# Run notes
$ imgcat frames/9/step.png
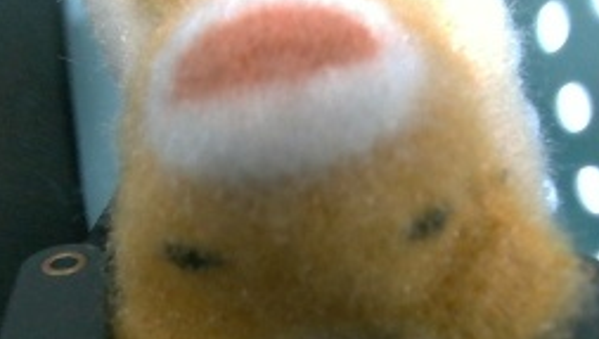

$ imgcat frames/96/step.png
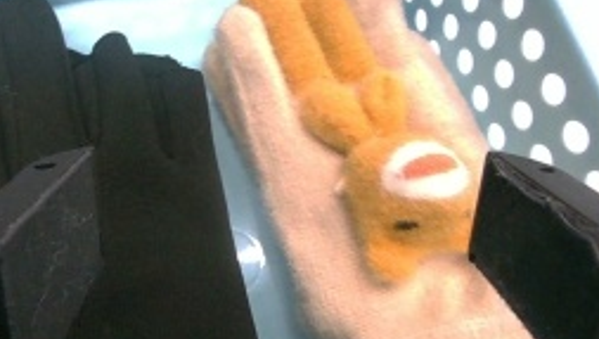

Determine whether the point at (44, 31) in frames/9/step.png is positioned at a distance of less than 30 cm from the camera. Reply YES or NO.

YES

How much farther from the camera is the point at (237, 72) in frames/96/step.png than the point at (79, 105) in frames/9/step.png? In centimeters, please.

9.3 cm

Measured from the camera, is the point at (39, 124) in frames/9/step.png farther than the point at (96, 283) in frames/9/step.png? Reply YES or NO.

YES

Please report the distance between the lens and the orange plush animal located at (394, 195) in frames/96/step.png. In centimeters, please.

about 14.5 cm

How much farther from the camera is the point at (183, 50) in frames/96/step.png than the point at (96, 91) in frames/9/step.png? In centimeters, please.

11.8 cm

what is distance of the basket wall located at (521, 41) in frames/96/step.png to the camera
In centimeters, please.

about 16.4 cm

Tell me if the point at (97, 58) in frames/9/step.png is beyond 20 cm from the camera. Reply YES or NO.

NO

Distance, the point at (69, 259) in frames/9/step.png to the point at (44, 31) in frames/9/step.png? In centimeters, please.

about 5.5 cm

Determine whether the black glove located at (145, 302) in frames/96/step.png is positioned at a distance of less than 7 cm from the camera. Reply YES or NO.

NO

